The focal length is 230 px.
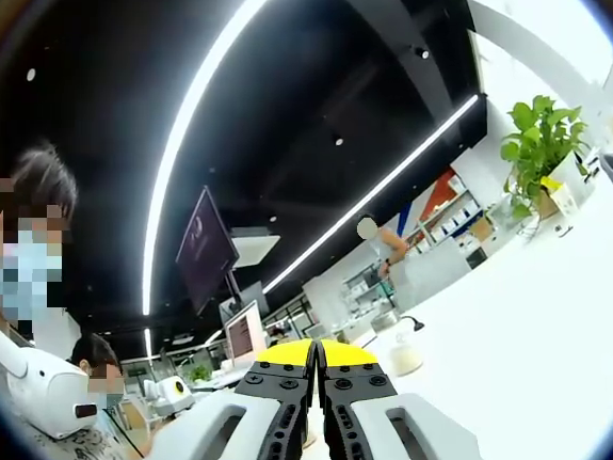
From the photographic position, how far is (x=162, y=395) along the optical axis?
0.802ft

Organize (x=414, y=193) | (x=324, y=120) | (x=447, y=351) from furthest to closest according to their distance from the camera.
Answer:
(x=414, y=193), (x=324, y=120), (x=447, y=351)

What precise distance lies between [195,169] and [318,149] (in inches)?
64.00

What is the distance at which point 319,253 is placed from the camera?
5212mm

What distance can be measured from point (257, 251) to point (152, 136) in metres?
2.519

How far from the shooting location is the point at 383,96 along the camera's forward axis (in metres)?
2.500

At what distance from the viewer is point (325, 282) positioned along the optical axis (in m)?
5.449

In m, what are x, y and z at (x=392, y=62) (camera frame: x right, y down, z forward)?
(1.029, -2.086, 2.057)

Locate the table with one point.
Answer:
(512, 346)

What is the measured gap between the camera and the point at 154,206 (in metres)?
1.967

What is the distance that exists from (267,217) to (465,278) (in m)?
3.158

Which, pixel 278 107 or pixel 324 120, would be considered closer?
pixel 278 107

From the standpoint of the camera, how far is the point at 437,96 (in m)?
2.699

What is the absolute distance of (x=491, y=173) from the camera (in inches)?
139.45

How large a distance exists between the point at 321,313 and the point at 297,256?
1.522m

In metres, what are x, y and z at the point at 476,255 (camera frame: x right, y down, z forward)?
(2.518, 0.362, 2.645)

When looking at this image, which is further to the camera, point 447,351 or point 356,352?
point 447,351

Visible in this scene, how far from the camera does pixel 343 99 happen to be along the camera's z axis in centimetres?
238.1
